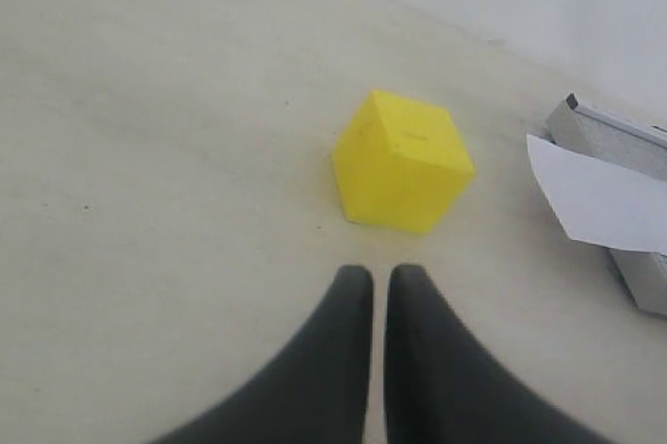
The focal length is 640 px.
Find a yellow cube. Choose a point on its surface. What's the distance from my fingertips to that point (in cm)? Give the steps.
Where the fingertips would meet: at (380, 312), depth ≈ 12.1 cm
Yellow cube: at (401, 162), depth ≈ 36.6 cm
Forward = object depth − fingertip depth = 36.6 − 12.1 = 24.5 cm
Right of the fingertips ≈ 1.1 cm
Down from the fingertips ≈ -2.9 cm
Total distance = √(forward² + right² + down²) = √(24.5² + 1.1² + (-2.9)²) = 24.7 cm
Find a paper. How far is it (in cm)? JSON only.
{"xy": [613, 206], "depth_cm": 50.5}
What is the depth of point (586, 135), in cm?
58.5
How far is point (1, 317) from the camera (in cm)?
25.7
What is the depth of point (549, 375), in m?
0.387
